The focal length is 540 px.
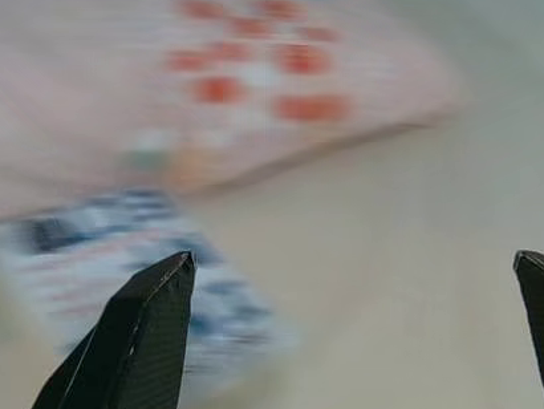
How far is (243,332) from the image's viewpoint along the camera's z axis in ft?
1.197

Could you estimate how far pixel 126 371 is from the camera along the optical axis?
0.075 metres

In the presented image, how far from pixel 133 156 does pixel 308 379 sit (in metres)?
0.211

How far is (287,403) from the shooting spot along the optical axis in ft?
1.117

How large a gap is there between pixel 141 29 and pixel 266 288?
0.220 m

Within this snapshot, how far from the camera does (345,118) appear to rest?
536 mm

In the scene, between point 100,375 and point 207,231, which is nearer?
point 100,375

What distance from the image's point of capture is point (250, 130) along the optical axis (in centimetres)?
46.4

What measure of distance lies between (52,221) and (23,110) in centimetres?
8.0

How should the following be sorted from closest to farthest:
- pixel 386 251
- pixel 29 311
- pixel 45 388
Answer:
1. pixel 45 388
2. pixel 29 311
3. pixel 386 251

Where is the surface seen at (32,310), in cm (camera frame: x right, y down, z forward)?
(-14.9, 6.6, 34.1)

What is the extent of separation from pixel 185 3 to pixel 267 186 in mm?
168

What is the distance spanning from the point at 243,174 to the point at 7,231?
191 millimetres

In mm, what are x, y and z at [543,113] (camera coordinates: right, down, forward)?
(393, -132, 745)

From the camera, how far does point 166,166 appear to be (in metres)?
0.436

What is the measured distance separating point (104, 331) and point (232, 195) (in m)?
0.374

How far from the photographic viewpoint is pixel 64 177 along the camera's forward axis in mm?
390

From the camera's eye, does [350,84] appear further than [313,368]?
Yes

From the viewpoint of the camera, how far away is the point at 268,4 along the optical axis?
1.580 ft

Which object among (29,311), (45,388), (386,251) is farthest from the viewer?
(386,251)

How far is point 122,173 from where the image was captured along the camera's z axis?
16.45 inches

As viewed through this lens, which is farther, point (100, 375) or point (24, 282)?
point (24, 282)

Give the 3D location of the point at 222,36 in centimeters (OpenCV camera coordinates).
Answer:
(-4.1, -14.0, 44.5)
